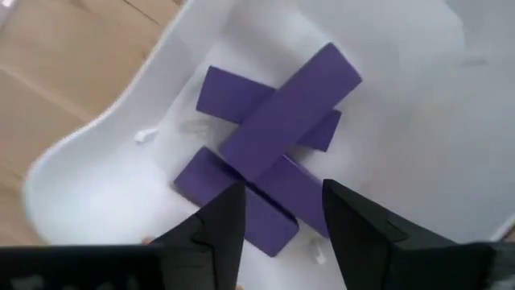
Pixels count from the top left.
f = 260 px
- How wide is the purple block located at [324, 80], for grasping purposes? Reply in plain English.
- Edge to edge, the purple block located at [324, 80] spans 0.025 meters.
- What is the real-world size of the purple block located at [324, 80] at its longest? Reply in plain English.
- The longest visible dimension of the purple block located at [324, 80] is 0.077 meters.
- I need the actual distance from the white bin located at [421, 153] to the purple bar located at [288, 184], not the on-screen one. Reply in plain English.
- Straight-line distance, the white bin located at [421, 153] to the purple bar located at [288, 184]: 0.089 meters.
